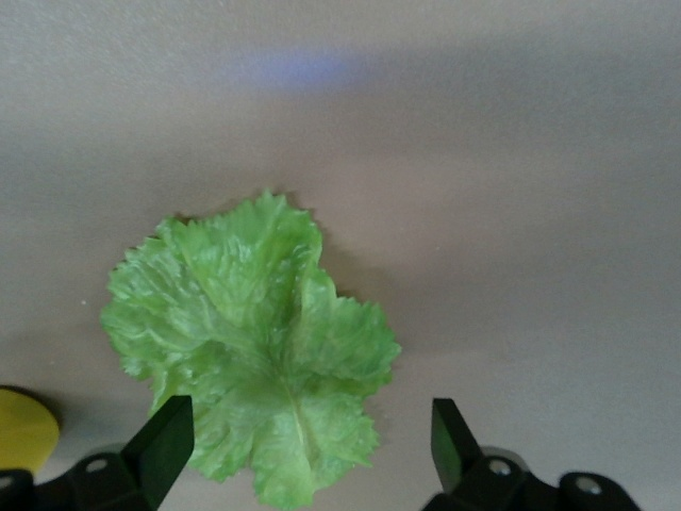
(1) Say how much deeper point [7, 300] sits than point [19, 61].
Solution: ~0.038 m
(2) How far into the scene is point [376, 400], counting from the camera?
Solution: ~0.201 m
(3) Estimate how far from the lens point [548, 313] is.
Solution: ~0.182 m
